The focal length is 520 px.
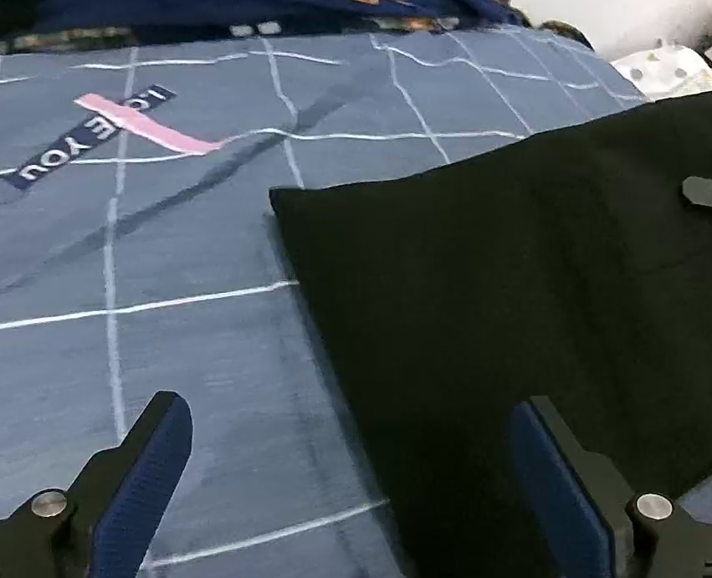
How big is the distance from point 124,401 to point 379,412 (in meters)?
0.115

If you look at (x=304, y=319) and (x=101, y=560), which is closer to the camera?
(x=101, y=560)

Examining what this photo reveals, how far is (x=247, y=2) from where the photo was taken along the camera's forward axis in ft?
1.296

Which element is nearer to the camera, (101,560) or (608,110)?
(101,560)

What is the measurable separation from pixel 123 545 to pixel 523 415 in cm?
8.4

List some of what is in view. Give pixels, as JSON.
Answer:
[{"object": "pants", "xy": [540, 332]}]

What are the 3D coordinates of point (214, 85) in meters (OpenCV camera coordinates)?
(-0.109, -0.156, 0.363)

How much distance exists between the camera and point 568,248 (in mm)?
224

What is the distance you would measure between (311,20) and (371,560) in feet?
1.463

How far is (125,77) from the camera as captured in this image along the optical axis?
1.137 ft

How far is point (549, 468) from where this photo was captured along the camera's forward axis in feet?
0.300

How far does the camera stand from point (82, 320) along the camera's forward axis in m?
0.227

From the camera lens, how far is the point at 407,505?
207 millimetres

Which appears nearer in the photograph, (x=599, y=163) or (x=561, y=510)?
(x=561, y=510)

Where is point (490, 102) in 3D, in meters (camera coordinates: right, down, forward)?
(0.131, -0.180, 0.464)

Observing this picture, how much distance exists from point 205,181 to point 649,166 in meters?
0.259

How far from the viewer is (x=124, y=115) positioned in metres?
0.320

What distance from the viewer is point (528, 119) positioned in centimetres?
46.4
